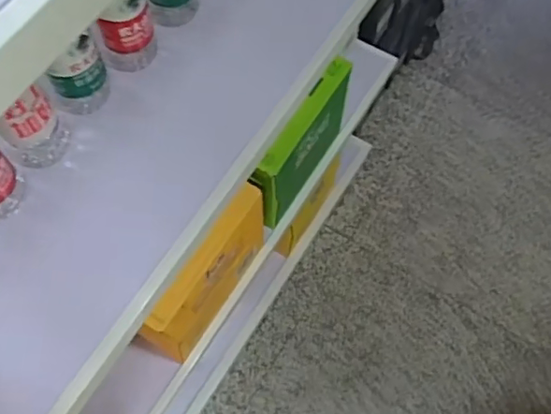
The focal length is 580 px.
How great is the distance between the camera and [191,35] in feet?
2.362

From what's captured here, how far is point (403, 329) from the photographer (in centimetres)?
138.9

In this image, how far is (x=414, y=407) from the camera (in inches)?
51.76

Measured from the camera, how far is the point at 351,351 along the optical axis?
136.5cm

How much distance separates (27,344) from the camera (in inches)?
23.53

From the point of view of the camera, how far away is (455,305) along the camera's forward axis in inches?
55.80

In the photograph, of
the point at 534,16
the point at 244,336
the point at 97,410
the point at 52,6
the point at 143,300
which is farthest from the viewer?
the point at 534,16

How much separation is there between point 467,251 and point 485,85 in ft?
1.691

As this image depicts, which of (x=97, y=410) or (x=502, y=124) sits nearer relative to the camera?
(x=97, y=410)

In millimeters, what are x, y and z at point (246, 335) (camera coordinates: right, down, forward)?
(-67, 295, 1322)

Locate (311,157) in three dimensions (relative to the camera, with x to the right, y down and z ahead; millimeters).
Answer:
(60, -83, 979)

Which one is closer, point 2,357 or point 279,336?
point 2,357

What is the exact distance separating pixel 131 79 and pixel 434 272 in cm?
100.6

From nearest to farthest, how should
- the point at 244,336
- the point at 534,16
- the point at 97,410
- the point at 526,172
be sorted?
1. the point at 97,410
2. the point at 244,336
3. the point at 526,172
4. the point at 534,16

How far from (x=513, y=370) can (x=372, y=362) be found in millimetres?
331

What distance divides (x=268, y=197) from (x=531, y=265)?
89.8cm

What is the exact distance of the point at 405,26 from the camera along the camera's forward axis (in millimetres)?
1473

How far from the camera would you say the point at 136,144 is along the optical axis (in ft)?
2.210

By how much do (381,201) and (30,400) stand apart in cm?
110.9

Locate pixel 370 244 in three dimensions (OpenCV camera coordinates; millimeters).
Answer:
(245, 97, 1477)

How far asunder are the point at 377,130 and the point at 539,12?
2.290 ft

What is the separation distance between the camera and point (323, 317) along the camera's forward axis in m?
1.399
